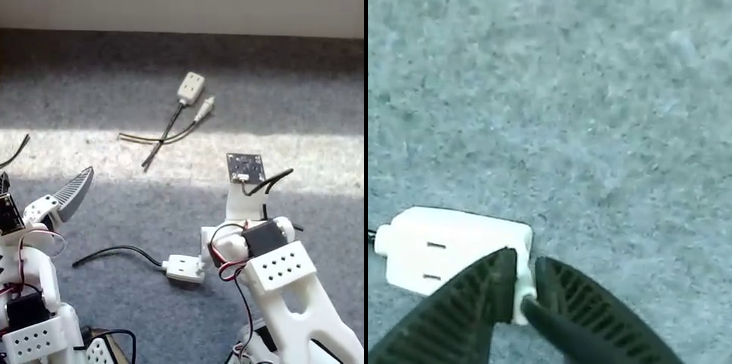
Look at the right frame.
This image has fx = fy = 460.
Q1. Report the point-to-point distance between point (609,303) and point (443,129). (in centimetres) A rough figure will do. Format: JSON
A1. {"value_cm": 9}

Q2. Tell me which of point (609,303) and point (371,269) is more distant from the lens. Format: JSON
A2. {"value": "point (371,269)"}

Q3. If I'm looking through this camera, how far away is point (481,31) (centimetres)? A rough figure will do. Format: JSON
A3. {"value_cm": 16}

